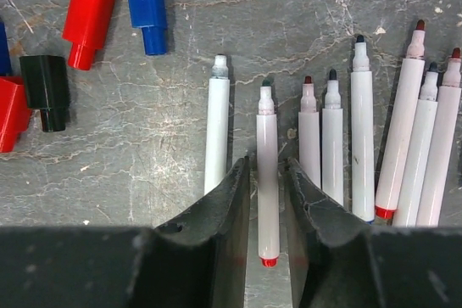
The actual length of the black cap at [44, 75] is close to 33 millimetres.
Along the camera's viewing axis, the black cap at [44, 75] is 139 millimetres out.
